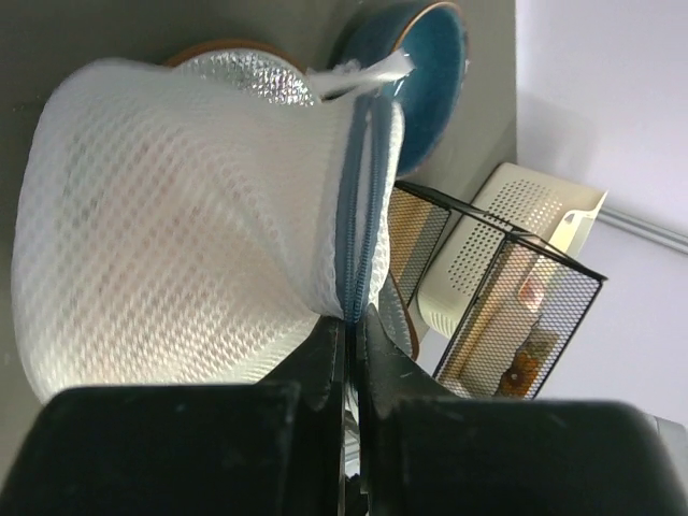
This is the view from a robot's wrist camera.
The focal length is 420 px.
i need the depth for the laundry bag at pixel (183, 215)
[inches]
Depth: 6.5 inches.

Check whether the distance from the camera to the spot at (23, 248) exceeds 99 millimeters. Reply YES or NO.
YES

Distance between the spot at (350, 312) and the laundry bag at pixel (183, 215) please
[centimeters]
That's roughly 8.4 centimeters.

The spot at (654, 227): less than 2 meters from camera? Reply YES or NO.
YES

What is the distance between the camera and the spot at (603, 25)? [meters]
The spot at (603, 25) sits about 0.552 meters away.

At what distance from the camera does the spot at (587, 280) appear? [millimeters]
About 368 millimeters from the camera.

